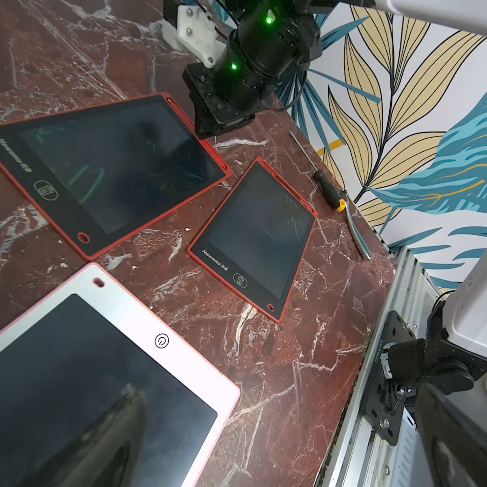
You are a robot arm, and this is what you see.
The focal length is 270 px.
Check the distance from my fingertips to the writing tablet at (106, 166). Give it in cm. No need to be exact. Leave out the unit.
31
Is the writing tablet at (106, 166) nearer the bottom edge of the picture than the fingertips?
no
